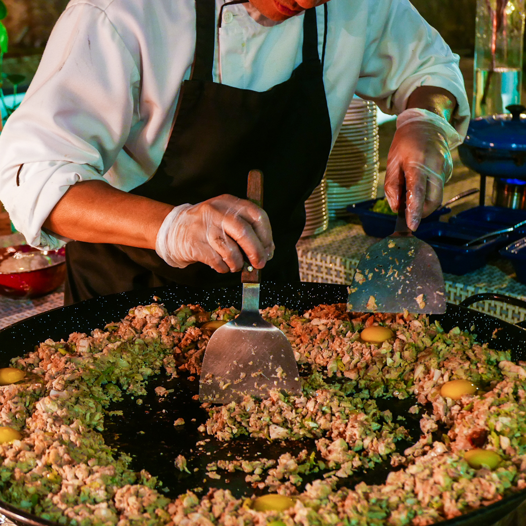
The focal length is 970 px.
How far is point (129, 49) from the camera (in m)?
1.28
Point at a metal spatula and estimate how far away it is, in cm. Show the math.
Pixel: (248, 343)
Edge pixels: (240, 400), (258, 171)
Span in the image = sqrt((258 - 240)^2 + (400 - 171)^2) = 230 px
Real span: about 28.1 cm
Distance = focal length * real span / span in the image = 970 * 28.1 / 230 = 118.5 cm
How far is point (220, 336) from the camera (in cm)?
120.2
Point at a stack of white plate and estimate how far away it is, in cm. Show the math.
Pixel: (353, 159)
Edge pixels: (342, 214), (366, 101)
Span in the image = sqrt((366 - 342)^2 + (214 - 101)^2) = 116 px
Real span: about 22.8 cm
Distance = focal length * real span / span in the image = 970 * 22.8 / 116 = 190.7 cm
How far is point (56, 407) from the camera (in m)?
1.14
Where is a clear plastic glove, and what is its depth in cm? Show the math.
Pixel: (420, 162)
Edge pixels: (410, 228), (427, 111)
Span in the image = sqrt((427 - 410)^2 + (228 - 111)^2) = 118 px
Real span: about 16.4 cm
Distance = focal length * real span / span in the image = 970 * 16.4 / 118 = 134.8 cm
